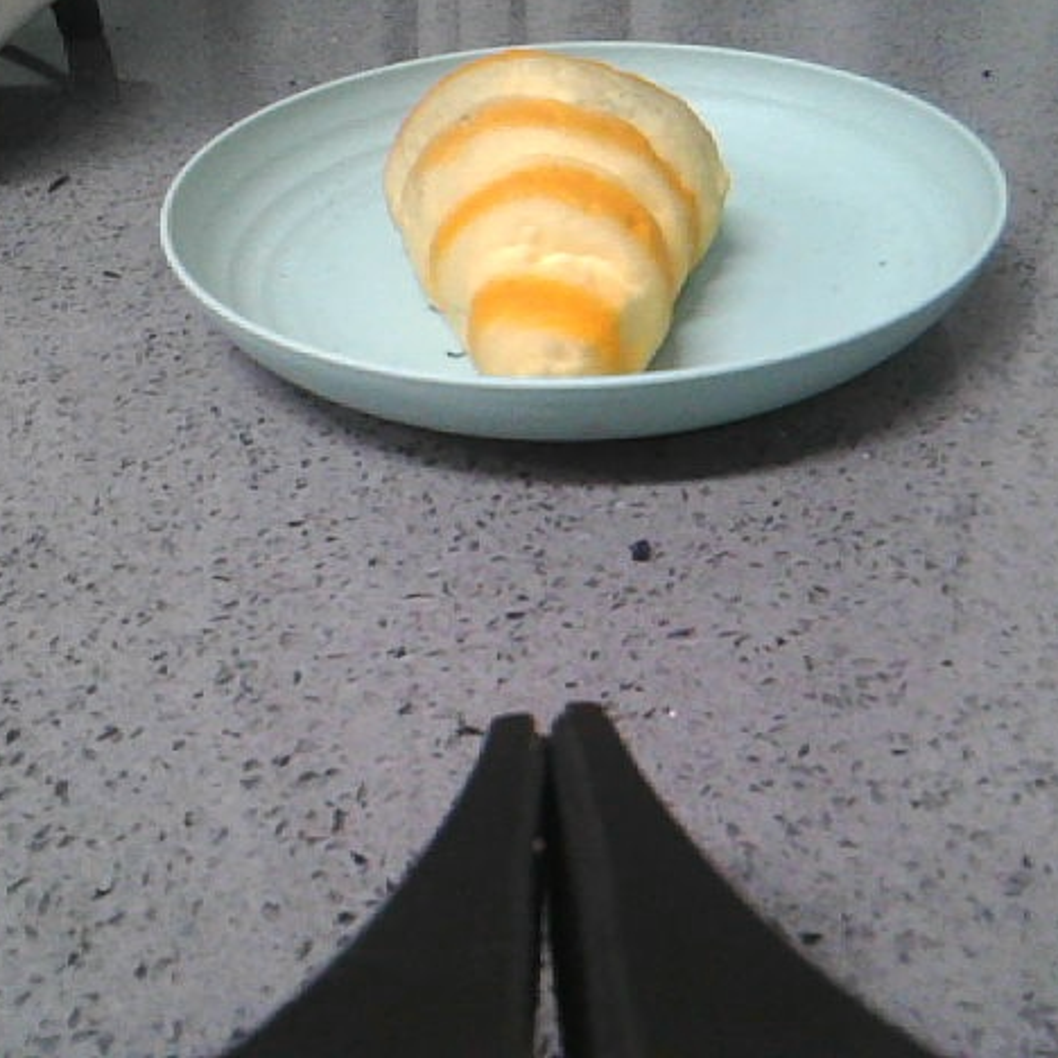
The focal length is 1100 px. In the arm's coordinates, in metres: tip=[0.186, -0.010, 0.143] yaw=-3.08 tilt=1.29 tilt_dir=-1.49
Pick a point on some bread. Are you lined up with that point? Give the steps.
Bread: pixel (550, 209)
Spot straight below the gripper: (584, 981)
Offset right in the picture ≈ 0.002 m
Offset up in the picture ≈ 0.145 m
Picture right, in the arm's axes = (cos(yaw), sin(yaw)) = (cos(-3.08), sin(-3.08)) = (-0.998, -0.062)
Picture up, in the arm's axes = (-sin(yaw), cos(yaw)) = (0.062, -0.998)
Move = offset right × picture right + offset up × picture up = 0.002 × (-0.998, -0.062) + 0.145 × (0.062, -0.998) = (0.007, -0.145) m
Goal = tip + move = (0.186, -0.010) + (0.007, -0.145) = (0.193, -0.155) m
Distance to move = √(0.007² + (-0.145)²) = 0.145 m
Lined up (within 0.02 m)? 0.145 ≥ 0.02, so no
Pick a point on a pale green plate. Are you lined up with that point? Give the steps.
Pale green plate: pixel (839, 222)
Spot straight below the gripper: (584, 981)
Offset right in the picture ≈ 0.078 m
Offset up in the picture ≈ 0.205 m
Picture right, in the arm's axes = (cos(yaw), sin(yaw)) = (cos(-3.08), sin(-3.08)) = (-0.998, -0.062)
Picture up, in the arm's axes = (-sin(yaw), cos(yaw)) = (0.062, -0.998)
Move = offset right × picture right + offset up × picture up = 0.078 × (-0.998, -0.062) + 0.205 × (0.062, -0.998) = (-0.065, -0.209) m
Goal = tip + move = (0.186, -0.010) + (-0.065, -0.209) = (0.121, -0.219) m
Distance to move = √((-0.065)² + (-0.209)²) = 0.219 m
Lined up (within 0.02 m)? 0.219 ≥ 0.02, so no
